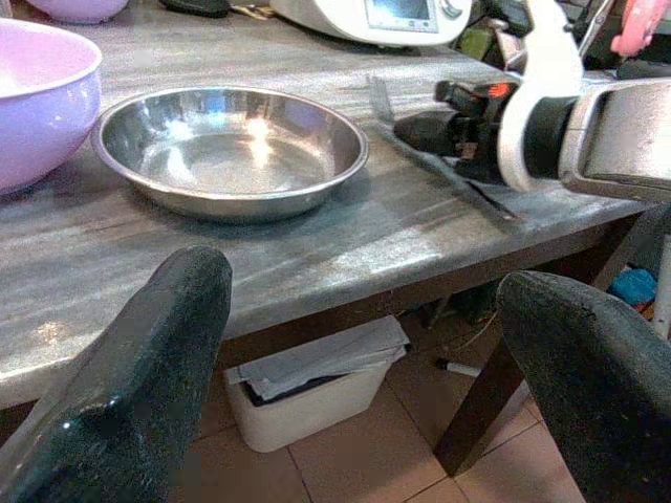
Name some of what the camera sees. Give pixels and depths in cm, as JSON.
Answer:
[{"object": "fork", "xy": [381, 101], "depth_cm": 42.0}]

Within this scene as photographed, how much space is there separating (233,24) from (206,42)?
0.110 meters

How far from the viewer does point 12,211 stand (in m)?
0.215

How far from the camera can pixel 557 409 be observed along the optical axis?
8.0 cm

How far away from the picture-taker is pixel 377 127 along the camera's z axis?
1.181ft

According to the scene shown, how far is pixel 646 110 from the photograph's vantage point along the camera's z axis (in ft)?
0.648

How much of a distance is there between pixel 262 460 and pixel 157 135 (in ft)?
2.450

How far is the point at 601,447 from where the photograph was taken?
68mm

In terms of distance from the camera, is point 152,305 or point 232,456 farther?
point 232,456

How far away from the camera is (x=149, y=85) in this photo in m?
0.370

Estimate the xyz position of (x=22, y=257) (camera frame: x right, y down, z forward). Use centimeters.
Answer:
(-14.5, 0.4, 19.3)

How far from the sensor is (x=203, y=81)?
15.69 inches

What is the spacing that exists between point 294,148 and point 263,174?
3.7 cm

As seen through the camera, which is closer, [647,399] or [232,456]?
[647,399]

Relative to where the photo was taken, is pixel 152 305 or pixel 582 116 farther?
pixel 582 116

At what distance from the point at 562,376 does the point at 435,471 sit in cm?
90.1

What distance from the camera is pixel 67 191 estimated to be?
23.1 cm

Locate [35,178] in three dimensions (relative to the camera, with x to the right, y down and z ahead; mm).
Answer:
(-152, -34, 211)
